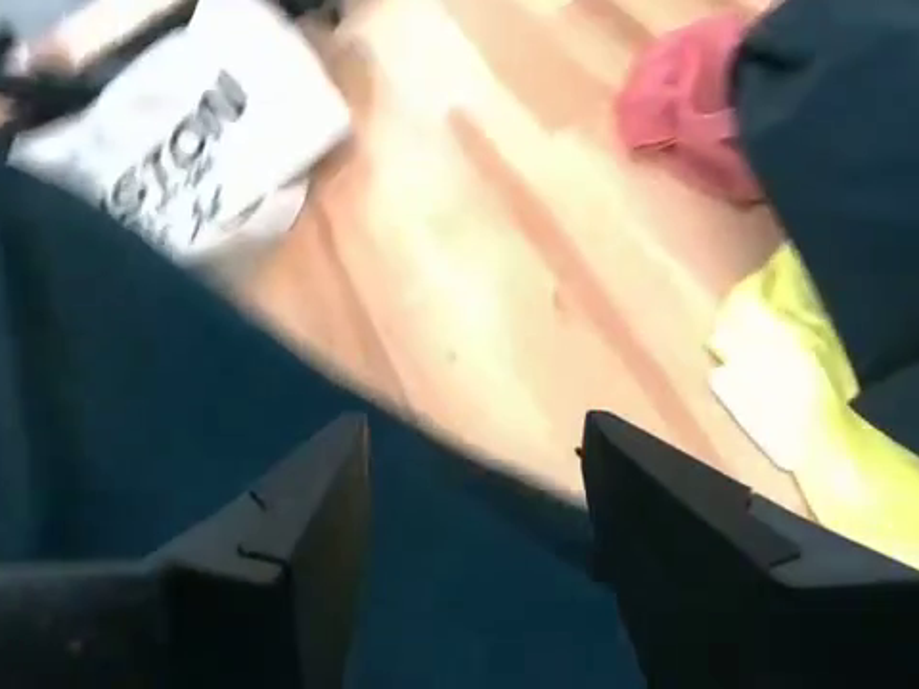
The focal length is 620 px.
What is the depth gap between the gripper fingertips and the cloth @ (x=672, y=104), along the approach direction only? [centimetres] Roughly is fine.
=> 22 centimetres.
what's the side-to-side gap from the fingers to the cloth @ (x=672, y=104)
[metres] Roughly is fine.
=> Right: 0.11 metres.
